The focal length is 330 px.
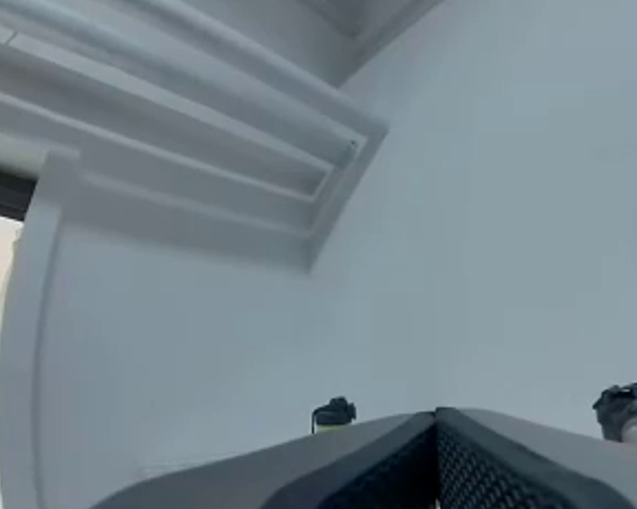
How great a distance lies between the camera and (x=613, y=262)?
48.8 centimetres

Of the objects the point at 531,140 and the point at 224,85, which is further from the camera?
the point at 224,85

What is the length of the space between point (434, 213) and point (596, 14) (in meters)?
0.755

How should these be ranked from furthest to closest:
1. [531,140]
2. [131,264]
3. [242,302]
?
[242,302]
[131,264]
[531,140]

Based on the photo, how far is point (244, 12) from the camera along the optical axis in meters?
1.499

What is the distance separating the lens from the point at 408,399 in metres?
0.914

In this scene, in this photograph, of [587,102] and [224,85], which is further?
[224,85]

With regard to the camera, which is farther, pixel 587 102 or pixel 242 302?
pixel 242 302

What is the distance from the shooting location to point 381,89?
132.6cm

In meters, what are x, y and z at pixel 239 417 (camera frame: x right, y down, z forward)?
(-0.308, 0.582, 1.215)

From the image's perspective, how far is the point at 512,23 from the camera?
0.798m

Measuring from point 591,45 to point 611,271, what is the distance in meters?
0.607

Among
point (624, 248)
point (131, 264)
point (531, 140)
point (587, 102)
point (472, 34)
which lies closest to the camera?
point (624, 248)

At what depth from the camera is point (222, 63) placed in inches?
38.89

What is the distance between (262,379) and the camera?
1.299 metres

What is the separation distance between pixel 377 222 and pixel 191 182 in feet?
2.421

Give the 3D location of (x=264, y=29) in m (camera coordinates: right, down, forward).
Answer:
(-0.337, -1.104, 1.550)

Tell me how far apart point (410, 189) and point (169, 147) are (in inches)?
37.04

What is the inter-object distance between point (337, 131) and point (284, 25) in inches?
33.35

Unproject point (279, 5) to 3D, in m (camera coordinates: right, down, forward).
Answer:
(-0.300, -1.343, 1.646)

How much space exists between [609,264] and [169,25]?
126.3 centimetres

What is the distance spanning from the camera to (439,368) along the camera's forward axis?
0.835 meters

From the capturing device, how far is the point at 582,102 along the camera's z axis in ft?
1.899
